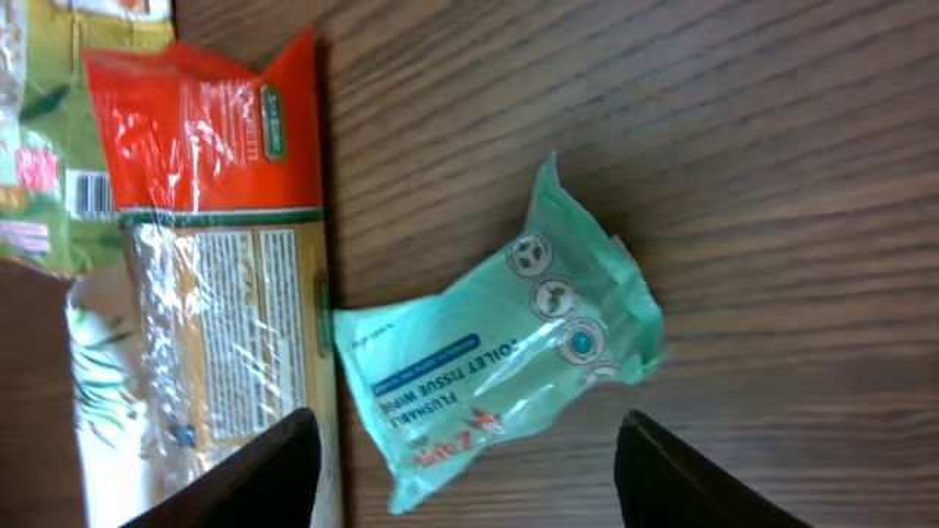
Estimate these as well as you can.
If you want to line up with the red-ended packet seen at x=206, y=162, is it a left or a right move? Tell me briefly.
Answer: Left, judging by the image.
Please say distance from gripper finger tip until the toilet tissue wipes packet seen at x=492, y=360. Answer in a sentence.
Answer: The gap is 5.5 centimeters.
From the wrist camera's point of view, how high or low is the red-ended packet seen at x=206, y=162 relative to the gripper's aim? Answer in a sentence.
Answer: Jog 3.6 centimeters up.
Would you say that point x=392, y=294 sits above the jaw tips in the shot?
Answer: Yes.
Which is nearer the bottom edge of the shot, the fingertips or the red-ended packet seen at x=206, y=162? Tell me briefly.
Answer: The fingertips are nearer the bottom of the shot than the red-ended packet seen at x=206, y=162.
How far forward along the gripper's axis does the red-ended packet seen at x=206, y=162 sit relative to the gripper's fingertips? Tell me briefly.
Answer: Something like 8.2 centimeters.
